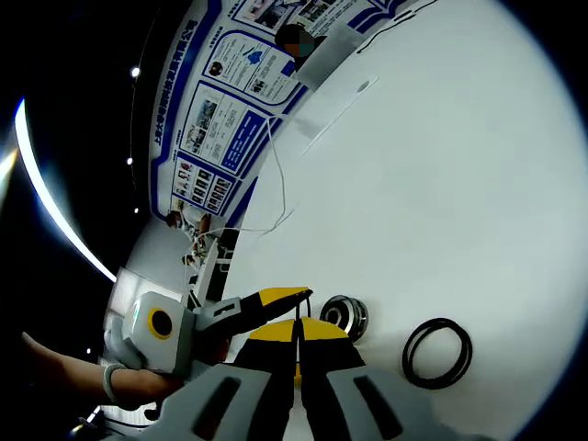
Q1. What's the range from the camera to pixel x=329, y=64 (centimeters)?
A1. 73.5 cm from the camera.

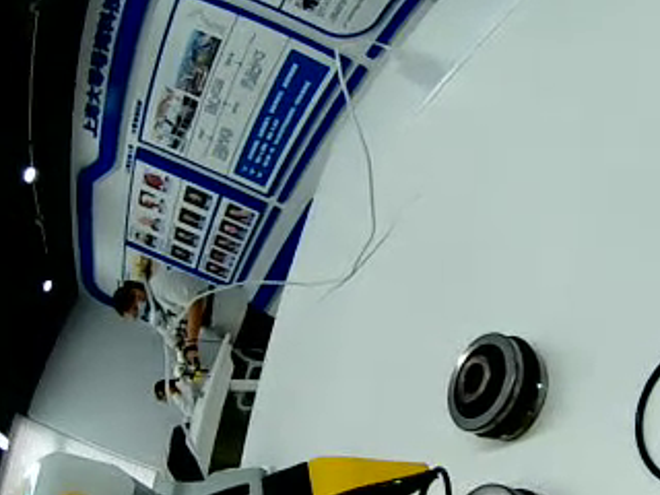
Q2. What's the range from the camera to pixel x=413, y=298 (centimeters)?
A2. 30.1 cm from the camera.

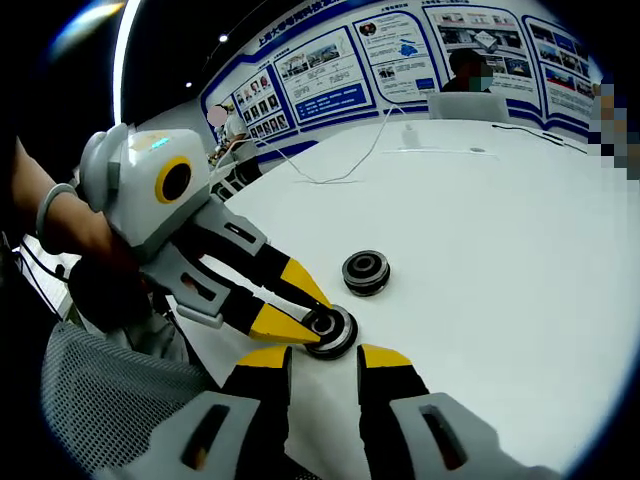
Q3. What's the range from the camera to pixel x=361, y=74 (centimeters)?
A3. 163.9 cm from the camera.

